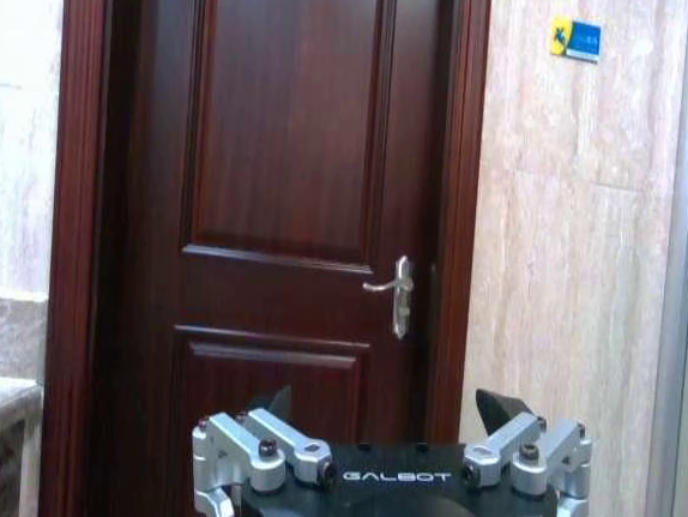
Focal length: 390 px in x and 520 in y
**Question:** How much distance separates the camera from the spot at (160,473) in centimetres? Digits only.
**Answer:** 87.1

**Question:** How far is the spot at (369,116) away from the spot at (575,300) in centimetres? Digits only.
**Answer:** 56.5

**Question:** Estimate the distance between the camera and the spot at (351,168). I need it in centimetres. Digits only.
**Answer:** 91.0

